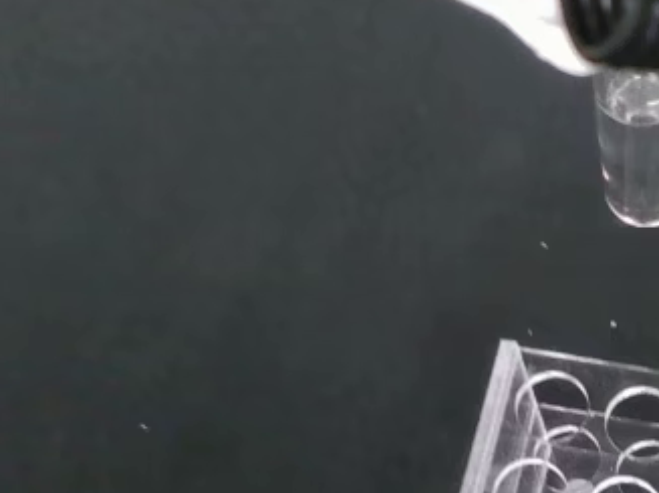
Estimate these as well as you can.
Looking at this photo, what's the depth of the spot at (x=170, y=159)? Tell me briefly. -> The spot at (x=170, y=159) sits 49.4 centimeters from the camera.
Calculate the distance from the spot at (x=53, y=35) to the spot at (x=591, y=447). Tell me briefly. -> The distance separating the spot at (x=53, y=35) and the spot at (x=591, y=447) is roughly 30.2 centimeters.
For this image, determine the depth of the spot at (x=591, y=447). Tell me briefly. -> Relative to the camera, the spot at (x=591, y=447) sits at a depth of 38.2 centimeters.
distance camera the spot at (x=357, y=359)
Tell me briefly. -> The camera is separated from the spot at (x=357, y=359) by 42.7 centimeters.
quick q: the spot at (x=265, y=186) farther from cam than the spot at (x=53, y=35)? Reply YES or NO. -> NO
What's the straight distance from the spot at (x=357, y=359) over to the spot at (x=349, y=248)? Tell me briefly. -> The real-world distance between the spot at (x=357, y=359) and the spot at (x=349, y=248) is approximately 4.5 centimeters.
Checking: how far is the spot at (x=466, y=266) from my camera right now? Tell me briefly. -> From the lens, the spot at (x=466, y=266) is about 43.4 centimeters away.
